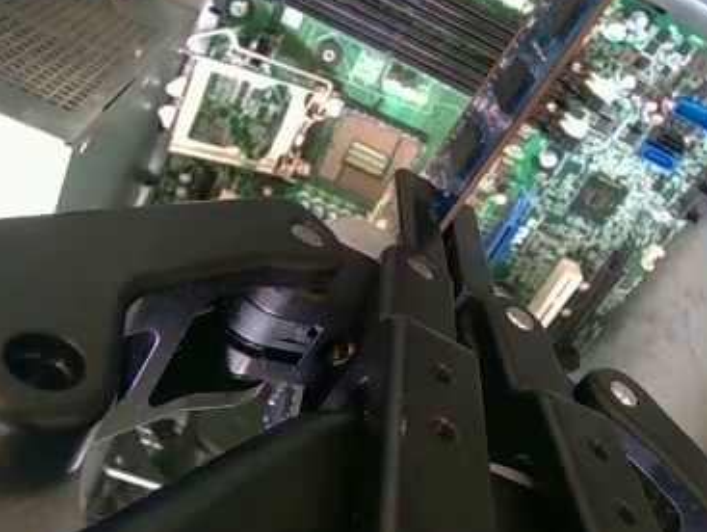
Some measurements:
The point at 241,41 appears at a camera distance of 33 cm.
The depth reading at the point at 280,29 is 33 cm.
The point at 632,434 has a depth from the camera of 11 cm.
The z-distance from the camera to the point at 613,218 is 37 cm.
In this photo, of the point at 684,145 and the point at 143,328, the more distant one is the point at 684,145.
